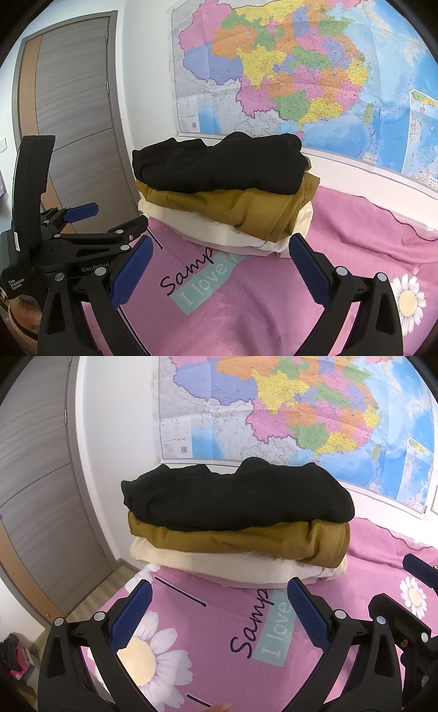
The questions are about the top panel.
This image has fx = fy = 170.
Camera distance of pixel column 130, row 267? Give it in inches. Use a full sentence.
Along the camera's viewing axis, pixel column 130, row 267 is 3.0 inches out.
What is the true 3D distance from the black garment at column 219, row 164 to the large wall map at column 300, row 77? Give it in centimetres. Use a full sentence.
In the real scene, the black garment at column 219, row 164 and the large wall map at column 300, row 77 are separated by 26.5 centimetres, point to point.
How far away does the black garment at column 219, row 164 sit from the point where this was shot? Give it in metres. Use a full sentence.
The distance from the camera to the black garment at column 219, row 164 is 0.259 metres.
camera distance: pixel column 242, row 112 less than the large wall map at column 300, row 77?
No.
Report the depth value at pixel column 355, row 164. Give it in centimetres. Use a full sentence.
From the viewpoint of this photo, pixel column 355, row 164 is 26.4 centimetres away.
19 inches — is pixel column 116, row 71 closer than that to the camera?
No.
